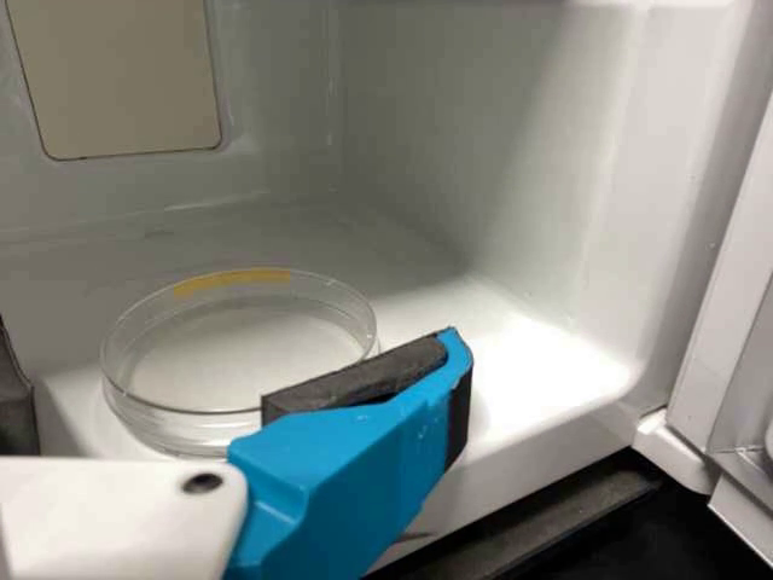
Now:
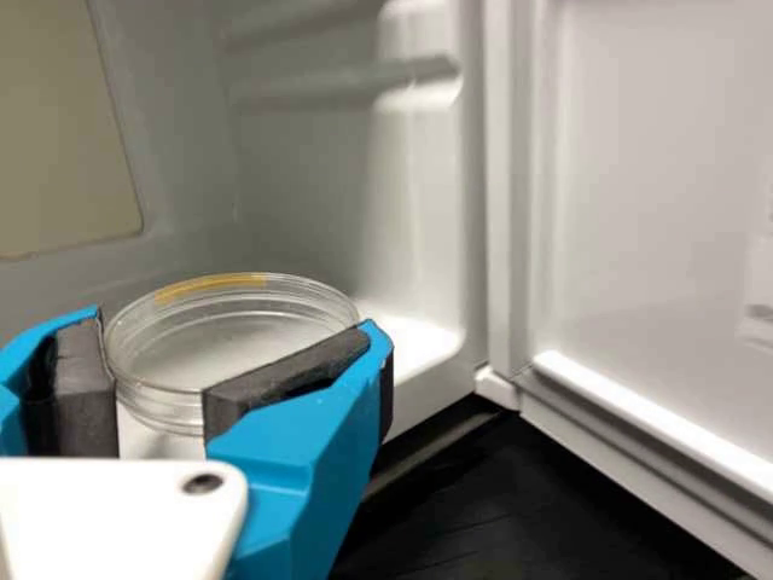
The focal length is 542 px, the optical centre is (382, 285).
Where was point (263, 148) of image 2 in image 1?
[378, 59]
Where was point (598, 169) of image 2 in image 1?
out of view
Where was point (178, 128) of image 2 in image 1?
[276, 22]
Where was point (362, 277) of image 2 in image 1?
[490, 249]
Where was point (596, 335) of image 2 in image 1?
out of view
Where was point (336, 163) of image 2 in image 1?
[479, 91]
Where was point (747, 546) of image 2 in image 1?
out of view
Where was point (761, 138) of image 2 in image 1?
out of view
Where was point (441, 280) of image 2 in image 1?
[620, 287]
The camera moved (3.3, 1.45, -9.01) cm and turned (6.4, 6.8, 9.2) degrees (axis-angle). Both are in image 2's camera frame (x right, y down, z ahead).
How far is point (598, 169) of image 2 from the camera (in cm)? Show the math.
In image 1: out of view, so can't triangulate
Depth ≈ 21.8 cm
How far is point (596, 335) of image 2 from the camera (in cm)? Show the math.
In image 1: out of view, so can't triangulate
Depth ≈ 23.7 cm
